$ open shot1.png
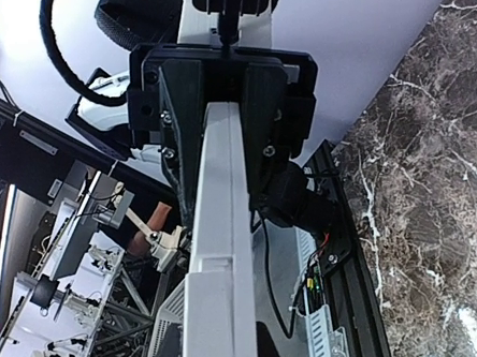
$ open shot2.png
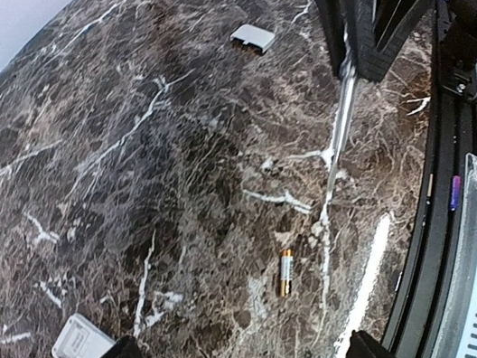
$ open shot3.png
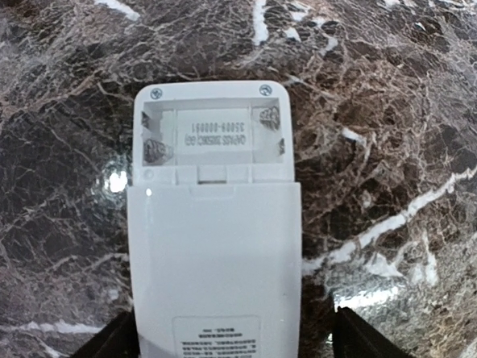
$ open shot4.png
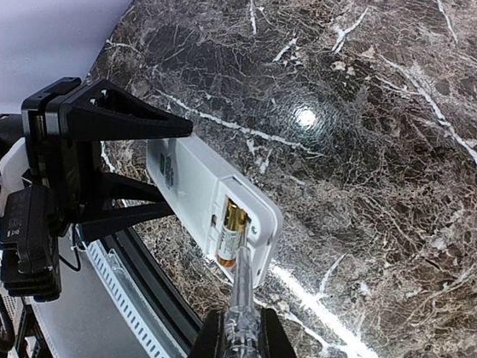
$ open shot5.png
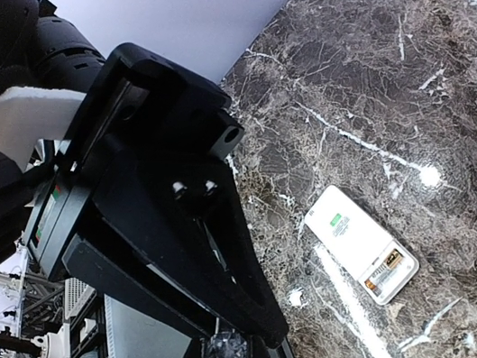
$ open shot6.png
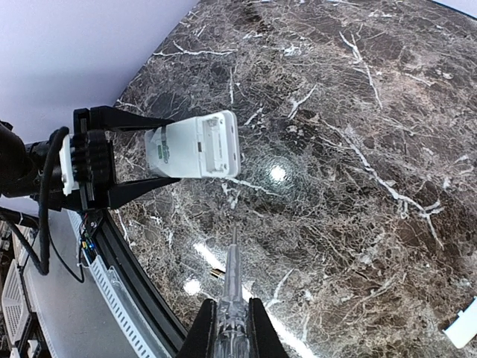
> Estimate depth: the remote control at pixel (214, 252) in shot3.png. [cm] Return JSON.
{"answer_cm": 8.1}
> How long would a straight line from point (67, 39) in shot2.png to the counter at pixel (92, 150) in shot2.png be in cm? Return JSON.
{"answer_cm": 27.4}
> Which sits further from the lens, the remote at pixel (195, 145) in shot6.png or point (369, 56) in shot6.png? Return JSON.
{"answer": "point (369, 56) in shot6.png"}
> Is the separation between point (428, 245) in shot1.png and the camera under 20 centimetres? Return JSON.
{"answer": false}
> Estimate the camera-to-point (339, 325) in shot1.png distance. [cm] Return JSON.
{"answer_cm": 44.9}
